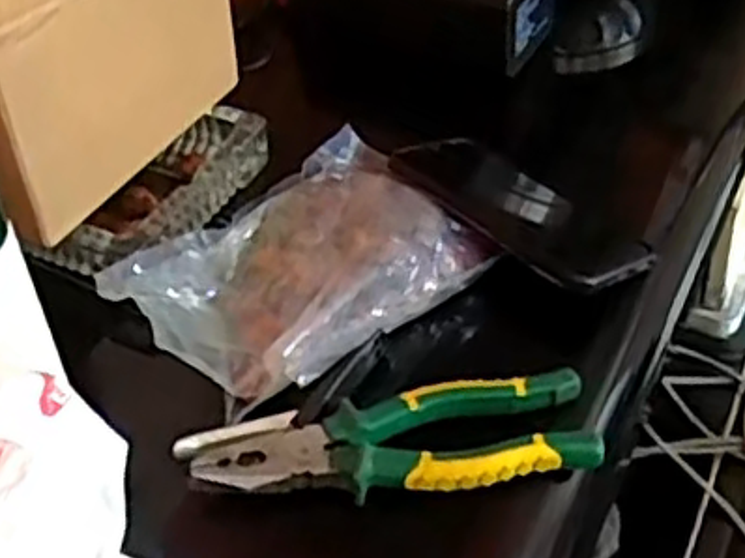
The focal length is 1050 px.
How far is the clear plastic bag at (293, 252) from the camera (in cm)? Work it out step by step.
Opposite edges: (95, 280), (491, 254)
Actual span across the view ≈ 22.6 cm
Span in pixels = sqrt((491 - 95)^2 + (280 - 254)^2) = 397 px
Distance from the camera = focal length * actual span / span in pixels = 1050 * 22.6 / 397 = 59.8 cm
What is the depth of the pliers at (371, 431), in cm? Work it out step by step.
Opposite edges: (175, 451), (580, 393)
Actual span across the view ≈ 19.9 cm
Span in pixels = sqrt((580 - 175)^2 + (451 - 393)^2) = 409 px
Distance from the camera = focal length * actual span / span in pixels = 1050 * 19.9 / 409 = 51.1 cm
